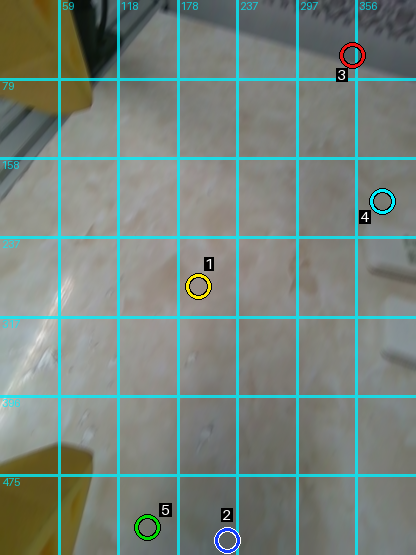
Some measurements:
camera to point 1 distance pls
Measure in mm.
282
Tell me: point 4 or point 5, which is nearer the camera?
point 5
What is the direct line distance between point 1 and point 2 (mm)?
169
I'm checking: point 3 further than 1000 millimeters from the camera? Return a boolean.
False
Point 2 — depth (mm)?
188
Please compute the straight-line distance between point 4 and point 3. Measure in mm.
428
